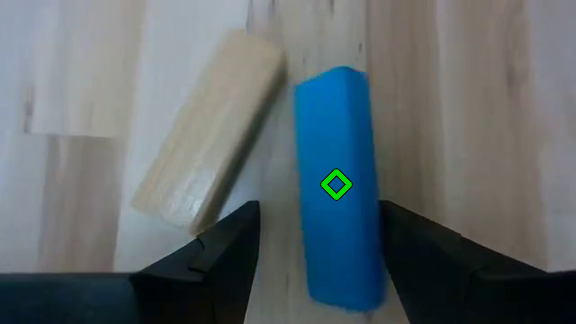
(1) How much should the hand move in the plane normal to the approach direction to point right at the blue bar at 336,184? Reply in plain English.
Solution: Centering the claw on the blue bar at 336,184 means moving it 0.5 cm right and 1.7 cm up.
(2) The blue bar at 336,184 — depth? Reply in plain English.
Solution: Measured from the camera, the blue bar at 336,184 is 9.5 cm away.
